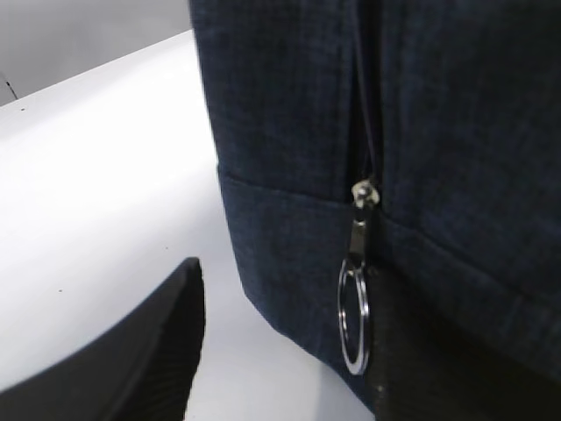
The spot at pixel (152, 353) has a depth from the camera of 7.5 cm.
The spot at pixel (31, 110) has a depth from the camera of 53.0 cm.
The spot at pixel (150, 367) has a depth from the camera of 7.3 cm.
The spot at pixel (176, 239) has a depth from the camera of 27.2 cm.
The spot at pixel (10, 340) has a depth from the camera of 23.5 cm.
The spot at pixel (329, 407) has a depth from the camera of 17.1 cm.
